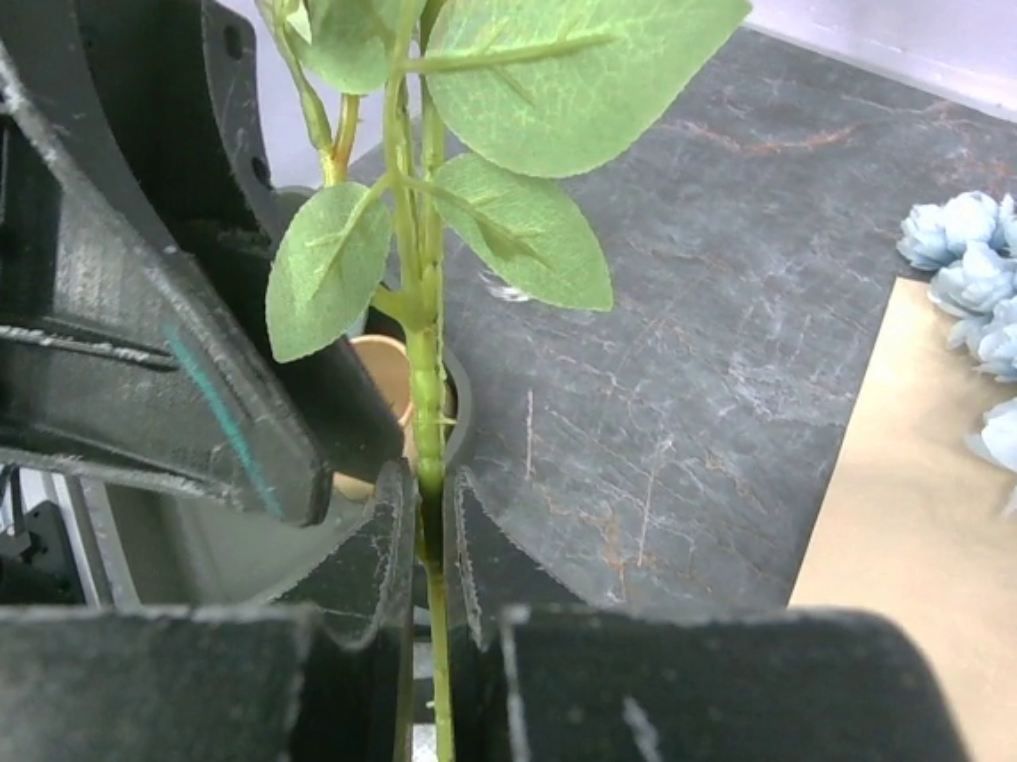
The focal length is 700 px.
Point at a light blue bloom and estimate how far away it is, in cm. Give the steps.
Position in the image: (975, 285)
Edge pixels: (958, 262), (993, 305)
Span in the image = √((993 − 958)² + (305 − 262)²) = 55 px
Real span ≈ 2.9 cm
Depth = focal length × real span ÷ span in the image = 700 × 2.9 ÷ 55 = 36.9 cm
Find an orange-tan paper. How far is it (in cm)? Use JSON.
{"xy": [912, 540], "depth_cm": 35.5}
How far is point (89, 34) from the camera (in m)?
0.144
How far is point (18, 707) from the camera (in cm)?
3.1
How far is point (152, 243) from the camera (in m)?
0.123
